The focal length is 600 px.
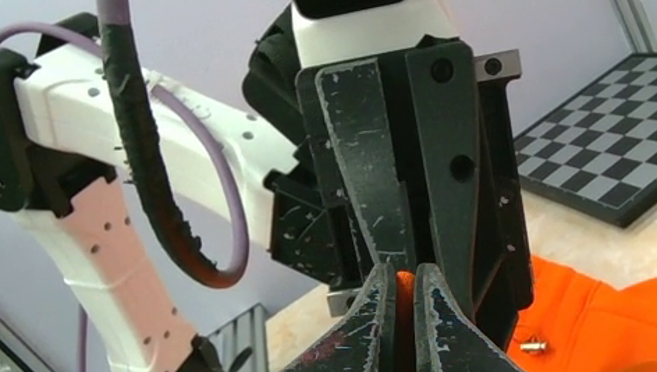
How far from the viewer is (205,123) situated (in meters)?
0.374

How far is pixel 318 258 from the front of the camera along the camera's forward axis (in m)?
0.343

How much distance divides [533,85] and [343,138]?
781 mm

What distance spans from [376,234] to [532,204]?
583 millimetres

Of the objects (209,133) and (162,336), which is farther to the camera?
(162,336)

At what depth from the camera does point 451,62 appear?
0.623ft

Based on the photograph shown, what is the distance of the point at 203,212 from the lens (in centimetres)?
88.1

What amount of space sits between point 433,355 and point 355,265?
145mm

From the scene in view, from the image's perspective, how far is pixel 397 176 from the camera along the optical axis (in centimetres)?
19.2

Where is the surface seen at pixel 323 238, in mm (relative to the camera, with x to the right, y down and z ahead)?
(-1, 29, 335)

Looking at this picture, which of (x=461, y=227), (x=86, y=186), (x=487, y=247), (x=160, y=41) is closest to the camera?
(x=461, y=227)

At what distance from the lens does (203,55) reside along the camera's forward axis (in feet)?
2.741

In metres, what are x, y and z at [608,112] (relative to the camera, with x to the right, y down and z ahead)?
(0.372, -0.098, 0.753)

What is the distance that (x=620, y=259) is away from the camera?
21.11 inches

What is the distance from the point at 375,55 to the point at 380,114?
0.081ft

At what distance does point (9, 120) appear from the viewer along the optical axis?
0.403 m

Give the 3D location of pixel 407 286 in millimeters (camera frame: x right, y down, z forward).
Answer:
(17, 21, 126)

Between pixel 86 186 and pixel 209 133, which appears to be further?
pixel 86 186

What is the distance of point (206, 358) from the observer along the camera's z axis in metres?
0.603

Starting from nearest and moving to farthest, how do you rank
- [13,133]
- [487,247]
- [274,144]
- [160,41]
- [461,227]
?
[461,227] → [487,247] → [274,144] → [13,133] → [160,41]

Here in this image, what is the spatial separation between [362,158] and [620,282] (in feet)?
1.365

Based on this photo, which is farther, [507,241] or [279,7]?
[279,7]

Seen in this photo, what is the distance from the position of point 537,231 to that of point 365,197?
522 millimetres
